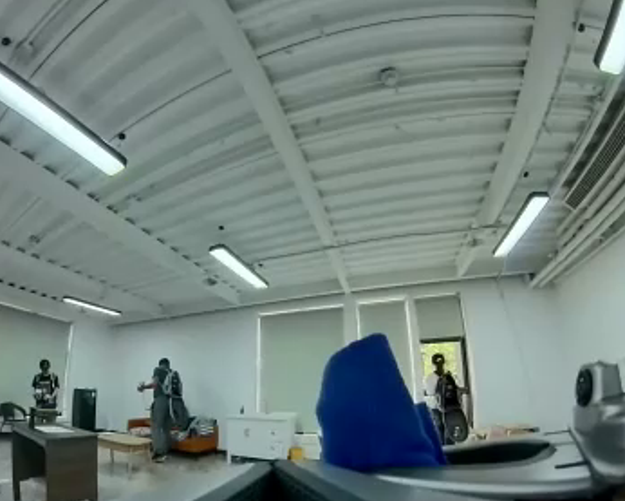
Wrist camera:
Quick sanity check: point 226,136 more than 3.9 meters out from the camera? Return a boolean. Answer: False
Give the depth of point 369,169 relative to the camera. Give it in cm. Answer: ~247.7 centimeters.
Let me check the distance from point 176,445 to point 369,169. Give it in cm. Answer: ~463.0 centimeters.
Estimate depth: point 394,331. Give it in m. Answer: ~4.255 meters.
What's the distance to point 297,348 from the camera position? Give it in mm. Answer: ~4408 millimeters.
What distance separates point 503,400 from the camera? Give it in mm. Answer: ~3241 millimeters.
